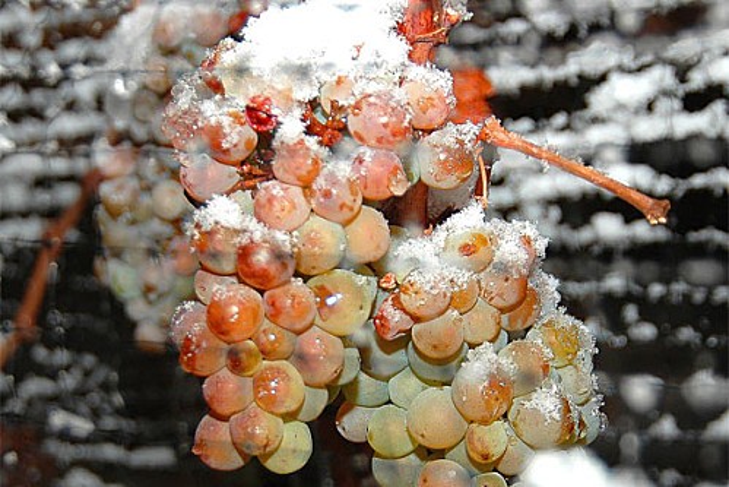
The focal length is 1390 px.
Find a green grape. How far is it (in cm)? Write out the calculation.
Location: (342, 300)
Edges: (333, 334), (349, 271)
Span in pixels = √((349 - 333)² + (334 - 271)²) = 65 px
Physical span ≈ 1.4 cm
Depth = focal length · physical span / span in pixels = 1390 · 1.4 / 65 = 29.9 cm
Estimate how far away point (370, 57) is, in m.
0.301
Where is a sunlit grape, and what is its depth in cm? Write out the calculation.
Location: (482, 386)
Edges: (479, 421), (487, 344)
Span in pixels = √((487 - 479)² + (421 - 344)²) = 77 px
Physical span ≈ 1.7 cm
Depth = focal length · physical span / span in pixels = 1390 · 1.7 / 77 = 30.7 cm
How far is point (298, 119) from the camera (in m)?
0.301
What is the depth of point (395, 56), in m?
0.301
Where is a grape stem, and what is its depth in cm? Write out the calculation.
Location: (577, 170)
Edges: (484, 126), (666, 214)
Span in pixels = √((666 - 484)² + (214 - 126)²) = 202 px
Physical span ≈ 4.6 cm
Depth = focal length · physical span / span in pixels = 1390 · 4.6 / 202 = 31.7 cm
